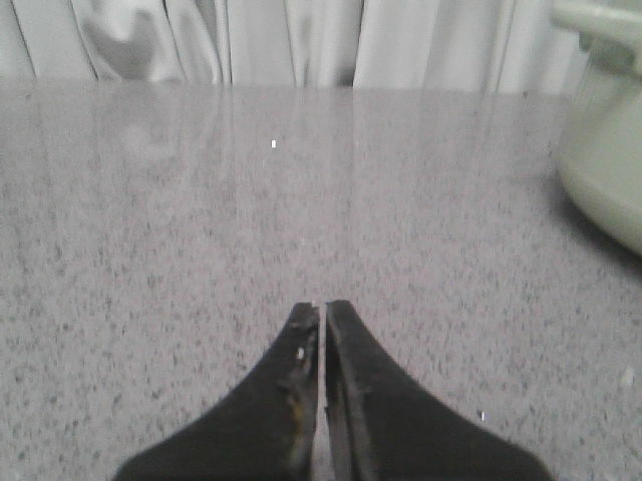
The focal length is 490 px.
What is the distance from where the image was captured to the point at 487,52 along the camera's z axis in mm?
611

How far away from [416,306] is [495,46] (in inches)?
18.91

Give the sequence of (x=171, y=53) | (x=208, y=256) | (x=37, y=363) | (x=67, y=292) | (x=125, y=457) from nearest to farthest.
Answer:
(x=125, y=457) → (x=37, y=363) → (x=67, y=292) → (x=208, y=256) → (x=171, y=53)

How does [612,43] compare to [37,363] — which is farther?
[612,43]

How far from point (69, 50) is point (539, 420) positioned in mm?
594

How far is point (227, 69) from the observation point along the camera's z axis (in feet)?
1.962

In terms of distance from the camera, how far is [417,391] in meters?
0.075

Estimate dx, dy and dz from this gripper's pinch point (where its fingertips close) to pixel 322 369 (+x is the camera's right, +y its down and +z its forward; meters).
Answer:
(0.001, 0.017, 0.051)

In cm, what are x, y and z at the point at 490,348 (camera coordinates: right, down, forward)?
(7.3, 5.6, 21.6)

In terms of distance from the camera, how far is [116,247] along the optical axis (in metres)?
0.274

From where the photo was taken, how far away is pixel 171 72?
59.5 centimetres

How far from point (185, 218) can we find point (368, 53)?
37.8 cm

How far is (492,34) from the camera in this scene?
1.975ft

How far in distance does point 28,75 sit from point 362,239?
504 millimetres

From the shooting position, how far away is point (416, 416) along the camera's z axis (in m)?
0.066

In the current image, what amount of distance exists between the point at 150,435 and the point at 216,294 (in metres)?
0.080

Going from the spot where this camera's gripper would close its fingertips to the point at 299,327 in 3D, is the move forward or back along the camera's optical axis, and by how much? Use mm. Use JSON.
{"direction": "back", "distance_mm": 18}

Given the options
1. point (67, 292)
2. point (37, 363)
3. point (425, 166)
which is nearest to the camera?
point (37, 363)

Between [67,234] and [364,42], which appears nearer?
[67,234]

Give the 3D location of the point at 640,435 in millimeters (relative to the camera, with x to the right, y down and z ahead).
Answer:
(115, 78, 180)

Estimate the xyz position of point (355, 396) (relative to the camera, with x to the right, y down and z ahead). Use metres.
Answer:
(0.005, 0.026, 0.072)

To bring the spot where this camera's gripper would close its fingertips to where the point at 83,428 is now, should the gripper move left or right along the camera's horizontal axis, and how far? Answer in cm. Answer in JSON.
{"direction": "left", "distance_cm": 8.2}

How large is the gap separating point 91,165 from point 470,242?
0.276m

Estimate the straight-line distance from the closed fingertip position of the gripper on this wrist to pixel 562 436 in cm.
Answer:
11.5

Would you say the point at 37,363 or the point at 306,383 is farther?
the point at 37,363

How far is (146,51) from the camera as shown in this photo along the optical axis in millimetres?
581

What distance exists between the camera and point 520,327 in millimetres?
229
